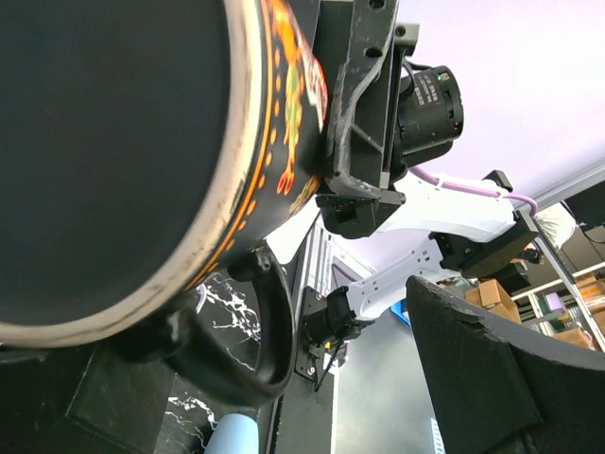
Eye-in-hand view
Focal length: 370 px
required lateral move for the dark mug:
Left.
camera-to-dark mug distance:
59 mm.
